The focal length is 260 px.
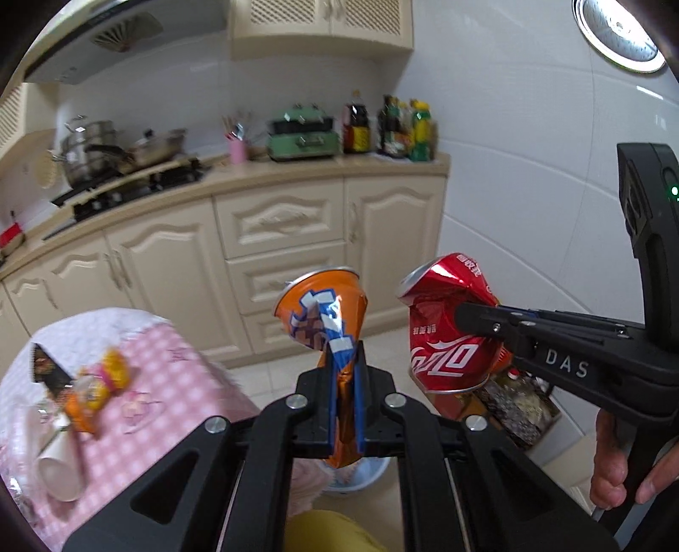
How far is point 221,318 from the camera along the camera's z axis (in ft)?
2.916

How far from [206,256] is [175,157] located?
0.467m

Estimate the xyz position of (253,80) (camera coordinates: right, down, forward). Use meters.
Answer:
(-0.415, -0.954, 0.897)

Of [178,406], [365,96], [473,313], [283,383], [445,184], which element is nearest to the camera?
[473,313]

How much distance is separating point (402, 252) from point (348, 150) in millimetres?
480

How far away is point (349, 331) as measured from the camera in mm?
104

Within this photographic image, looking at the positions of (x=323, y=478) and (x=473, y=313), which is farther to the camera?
(x=323, y=478)

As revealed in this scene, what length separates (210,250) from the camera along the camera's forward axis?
2.433 feet

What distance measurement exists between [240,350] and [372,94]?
1.400m

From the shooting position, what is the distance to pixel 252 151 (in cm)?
102.7

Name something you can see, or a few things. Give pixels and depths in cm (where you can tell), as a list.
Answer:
- crushed red cola can [441,357]: 16.9 cm
- pink checked cloth [170,382]: 21.0 cm
- white paper cup [60,471]
- crushed orange soda can [323,314]: 10.7 cm

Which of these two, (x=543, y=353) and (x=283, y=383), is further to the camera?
(x=283, y=383)

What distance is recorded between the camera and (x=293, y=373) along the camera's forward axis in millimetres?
1057

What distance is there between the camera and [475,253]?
2.768 feet

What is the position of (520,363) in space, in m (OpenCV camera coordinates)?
(0.080, 0.036, 0.094)

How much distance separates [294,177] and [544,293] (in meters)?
0.806

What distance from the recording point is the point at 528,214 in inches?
23.19

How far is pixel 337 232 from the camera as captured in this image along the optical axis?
0.864 metres
